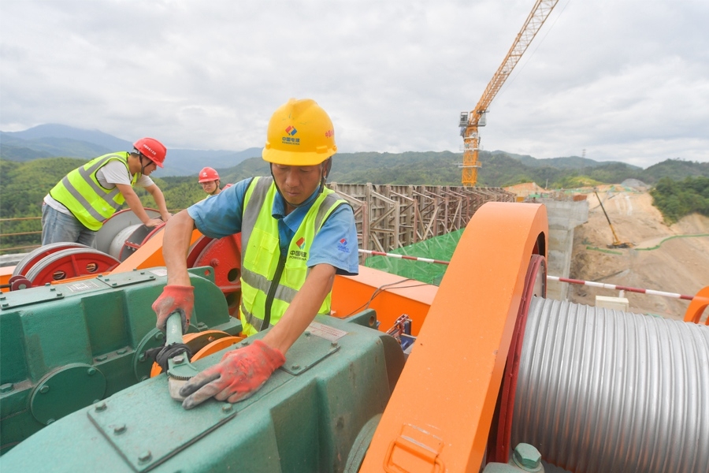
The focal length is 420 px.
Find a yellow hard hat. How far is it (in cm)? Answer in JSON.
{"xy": [299, 135], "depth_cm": 121.1}
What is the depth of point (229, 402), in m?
0.87
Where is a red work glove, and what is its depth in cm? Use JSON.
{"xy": [233, 375], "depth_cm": 89.2}
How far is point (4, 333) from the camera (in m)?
1.15
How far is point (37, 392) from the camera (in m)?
1.16
